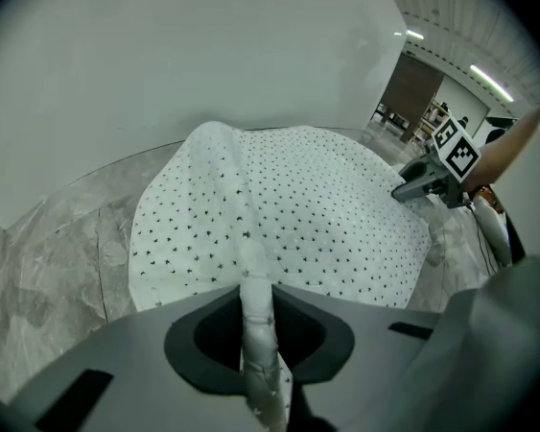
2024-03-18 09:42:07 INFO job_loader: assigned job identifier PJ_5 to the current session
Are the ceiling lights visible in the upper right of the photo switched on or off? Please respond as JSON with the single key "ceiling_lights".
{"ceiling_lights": "on"}
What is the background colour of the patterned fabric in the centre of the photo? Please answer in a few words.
White or off-white
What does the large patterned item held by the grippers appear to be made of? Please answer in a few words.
Thin woven fabric
How much distance separates the camera from the spot at [316, 208], in mm?
170mm
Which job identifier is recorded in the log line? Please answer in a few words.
PJ_5
